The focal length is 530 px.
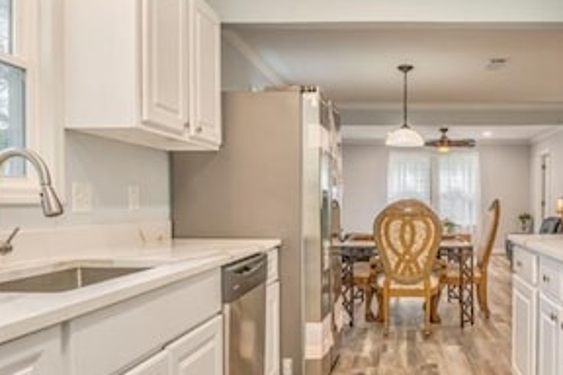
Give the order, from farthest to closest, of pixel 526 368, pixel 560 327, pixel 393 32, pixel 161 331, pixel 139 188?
pixel 393 32
pixel 139 188
pixel 526 368
pixel 560 327
pixel 161 331

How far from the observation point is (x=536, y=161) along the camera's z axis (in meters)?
10.0

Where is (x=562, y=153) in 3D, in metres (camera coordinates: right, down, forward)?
(4.88, -0.61, 8.44)

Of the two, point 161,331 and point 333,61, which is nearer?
point 161,331

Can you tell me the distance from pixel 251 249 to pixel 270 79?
310 centimetres

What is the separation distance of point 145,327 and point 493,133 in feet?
30.7

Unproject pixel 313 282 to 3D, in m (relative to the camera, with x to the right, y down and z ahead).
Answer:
(0.21, 0.57, 3.08)

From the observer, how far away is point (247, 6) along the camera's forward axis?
10.6ft

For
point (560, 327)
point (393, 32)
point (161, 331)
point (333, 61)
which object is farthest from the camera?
point (333, 61)

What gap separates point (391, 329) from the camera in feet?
15.0

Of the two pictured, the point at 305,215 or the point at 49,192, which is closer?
the point at 49,192

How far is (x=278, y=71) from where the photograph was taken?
17.7 ft

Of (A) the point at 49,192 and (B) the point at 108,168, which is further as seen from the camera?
(B) the point at 108,168

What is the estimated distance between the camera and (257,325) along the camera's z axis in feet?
8.26

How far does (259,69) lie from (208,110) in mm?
2122

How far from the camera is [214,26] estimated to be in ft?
9.82

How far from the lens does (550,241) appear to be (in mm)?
2405

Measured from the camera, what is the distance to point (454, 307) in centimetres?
542

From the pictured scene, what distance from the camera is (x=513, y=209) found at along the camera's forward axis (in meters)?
10.5

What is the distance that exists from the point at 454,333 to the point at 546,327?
2.39m

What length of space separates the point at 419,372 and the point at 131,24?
257cm

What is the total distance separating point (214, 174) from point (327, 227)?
0.74 metres

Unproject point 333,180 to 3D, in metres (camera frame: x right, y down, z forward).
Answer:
(0.37, -0.04, 3.50)
